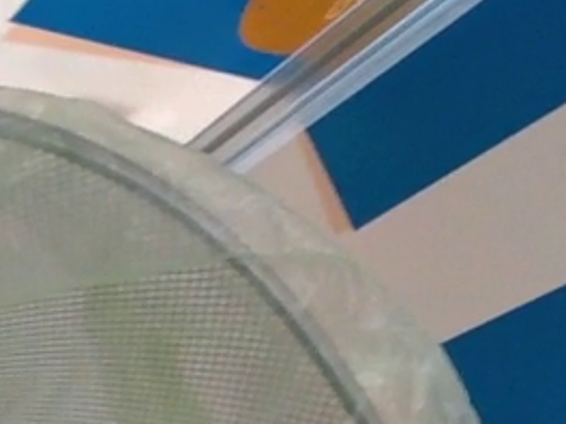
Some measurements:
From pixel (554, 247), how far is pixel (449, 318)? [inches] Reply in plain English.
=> The 3D distance between pixel (554, 247) and pixel (449, 318) comes to 3.6 in.
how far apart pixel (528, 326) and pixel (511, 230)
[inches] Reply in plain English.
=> Between pixel (528, 326) and pixel (511, 230), the distance is 2.7 in.
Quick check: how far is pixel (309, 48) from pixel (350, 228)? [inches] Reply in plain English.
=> Taking depth into account, pixel (309, 48) and pixel (350, 228) are 5.7 in apart.
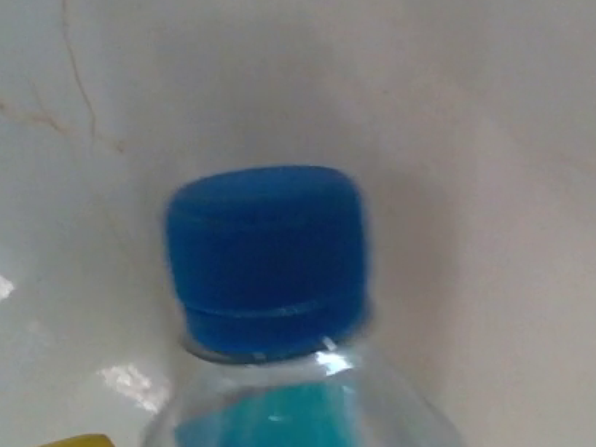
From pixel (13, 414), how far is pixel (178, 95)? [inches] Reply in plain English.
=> The 3D distance between pixel (13, 414) and pixel (178, 95) comes to 2.9 in.
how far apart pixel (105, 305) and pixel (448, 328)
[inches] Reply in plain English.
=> Between pixel (105, 305) and pixel (448, 328), the distance is 2.9 in.
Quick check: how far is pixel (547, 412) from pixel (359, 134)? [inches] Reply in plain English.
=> Taking depth into account, pixel (547, 412) and pixel (359, 134) are 3.4 in apart.
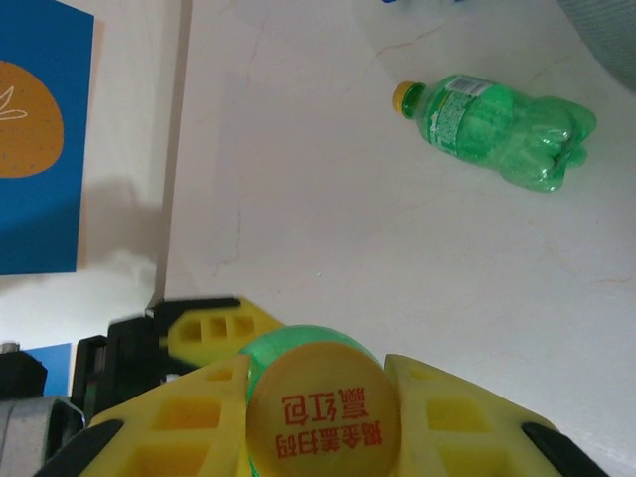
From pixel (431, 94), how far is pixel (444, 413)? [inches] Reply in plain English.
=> The 3D distance between pixel (431, 94) and pixel (444, 413) comes to 11.5 in.
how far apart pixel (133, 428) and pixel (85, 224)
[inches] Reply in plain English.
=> Between pixel (133, 428) and pixel (85, 224), the distance is 26.8 in.
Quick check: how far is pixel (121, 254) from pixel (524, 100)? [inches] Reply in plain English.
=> Taking depth into account, pixel (121, 254) and pixel (524, 100) are 26.3 in apart.
